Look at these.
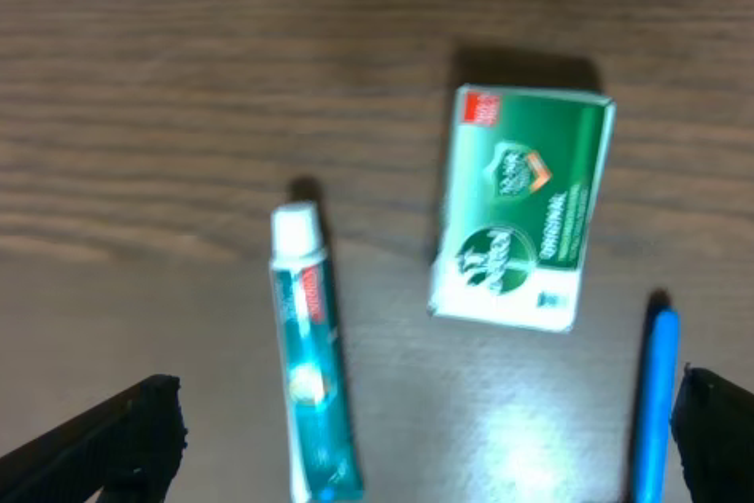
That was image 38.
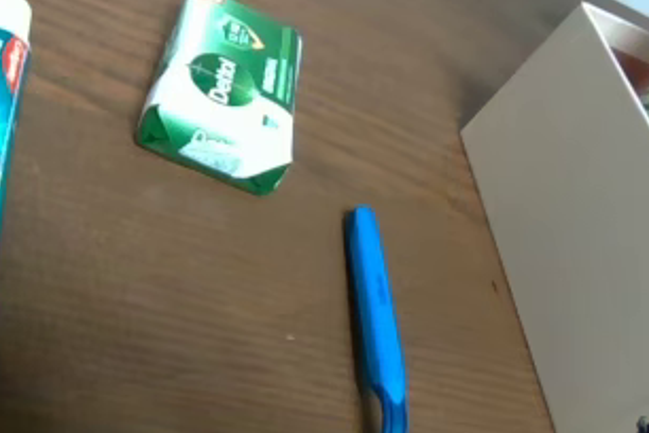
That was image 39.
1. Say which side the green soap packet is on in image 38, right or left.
Right.
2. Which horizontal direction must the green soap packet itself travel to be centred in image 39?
Right.
